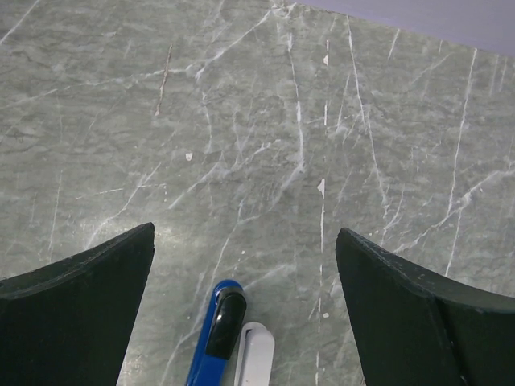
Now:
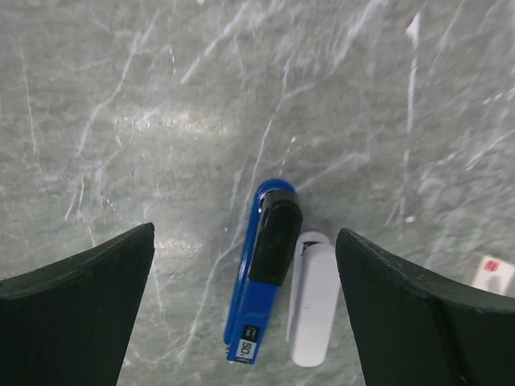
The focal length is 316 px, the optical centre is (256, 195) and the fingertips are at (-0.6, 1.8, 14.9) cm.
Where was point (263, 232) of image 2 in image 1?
[218, 316]
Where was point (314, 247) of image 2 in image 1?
[254, 331]
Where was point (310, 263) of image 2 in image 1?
[250, 343]
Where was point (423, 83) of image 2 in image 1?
[329, 220]
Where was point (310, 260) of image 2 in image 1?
[251, 341]
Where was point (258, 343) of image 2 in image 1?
out of view
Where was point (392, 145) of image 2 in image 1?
[311, 259]
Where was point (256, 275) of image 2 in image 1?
[210, 351]
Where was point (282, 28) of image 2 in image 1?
[240, 180]
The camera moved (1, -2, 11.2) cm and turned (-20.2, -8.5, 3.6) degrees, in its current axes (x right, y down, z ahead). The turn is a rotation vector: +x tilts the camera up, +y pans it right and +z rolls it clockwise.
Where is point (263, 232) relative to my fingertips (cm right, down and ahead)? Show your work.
Same point in image 1: (218, 316)
Lens distortion: small, but the shift is too small to rely on once the turn is undone
Estimated depth ≈ 21.4 cm
Right of the camera = (x − centre x) × depth / focal length = (263 − 256) × 21.4 / 316 = 0.5 cm
Down from the camera = (y − centre y) × depth / focal length = (232 − 195) × 21.4 / 316 = 2.5 cm
From the fingertips = (right, down, depth) − fingertips = (0.5, 2.5, 21.4) − (-0.6, 1.8, 14.9) = (1.1, 0.7, 6.5) cm
Between the fingers? no
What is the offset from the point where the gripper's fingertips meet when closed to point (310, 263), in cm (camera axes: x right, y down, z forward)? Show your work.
Same point in image 1: (250, 343)
Lens distortion: small
Without the rotation = (250, 343) rotated by (20.2, 8.5, -3.6) degrees = (301, 221)
Disparity in y = 221 − 263 = -42 px
Pixels from centre = 221 − 195 = 26 px
Depth = (focal length × move down − pixels from centre × move ahead) / disparity = (316 × (-2) − 26 × 11.2) / (-42) = (-632 − 291.2) / (-42) = -923.2 / (-42) = 22.0 cm
Right of the camera = (x − centre x) × depth / focal length = (310 − 256) × 22.0 / 316 = 3.8 cm
Down from the camera = (y − centre y) × depth / focal length = (263 − 195) × 22.0 / 316 = 4.7 cm
From the fingertips = (right, down, depth) − fingertips = (3.8, 4.7, 22.0) − (-0.6, 1.8, 14.9) = (4.4, 2.9, 7.1) cm
Between the fingers? no
